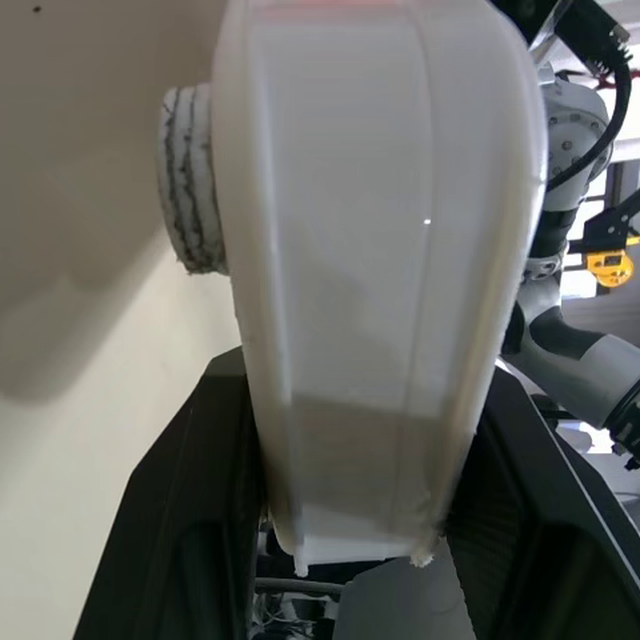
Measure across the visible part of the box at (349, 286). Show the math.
Real size ≈ 3.2 cm
Opposite edges: (234, 286), (518, 286)
Size in the image = 518 - 234 = 284 px
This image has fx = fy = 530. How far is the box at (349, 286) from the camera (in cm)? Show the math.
Distance = focal length * real size / size in the image = 530 * 3.2 / 284 = 6.0 cm
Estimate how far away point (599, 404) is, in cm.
37.3
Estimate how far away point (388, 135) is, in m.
0.056
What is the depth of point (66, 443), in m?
0.118
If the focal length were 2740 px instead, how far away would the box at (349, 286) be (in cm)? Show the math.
Distance = focal length * real size / size in the image = 2740 * 3.2 / 284 = 30.9 cm
